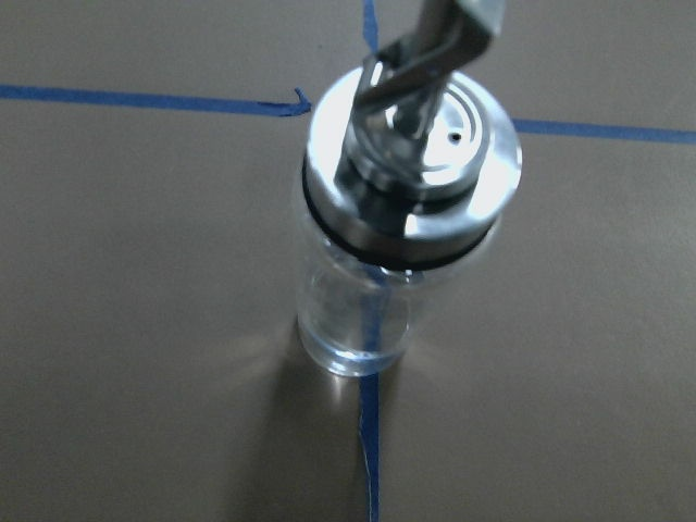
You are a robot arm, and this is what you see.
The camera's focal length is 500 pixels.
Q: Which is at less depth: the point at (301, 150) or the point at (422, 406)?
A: point at (422, 406)
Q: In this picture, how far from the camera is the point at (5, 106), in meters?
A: 0.295
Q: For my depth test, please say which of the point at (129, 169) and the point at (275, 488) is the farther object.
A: point at (129, 169)
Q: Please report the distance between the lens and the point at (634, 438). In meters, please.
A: 0.265
